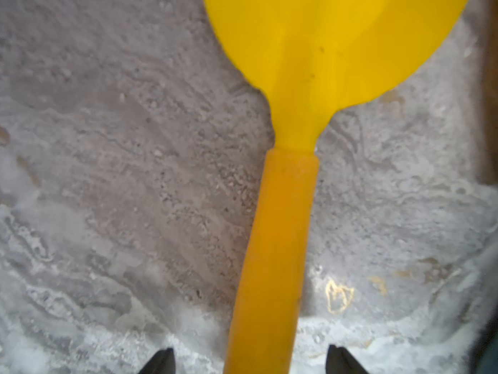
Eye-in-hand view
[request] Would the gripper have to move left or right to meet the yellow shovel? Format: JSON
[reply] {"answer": "right"}
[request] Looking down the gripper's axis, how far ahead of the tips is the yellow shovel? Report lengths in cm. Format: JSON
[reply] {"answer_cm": 2.0}
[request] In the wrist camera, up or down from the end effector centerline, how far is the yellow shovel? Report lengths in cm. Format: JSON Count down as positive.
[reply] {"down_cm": -9.7}
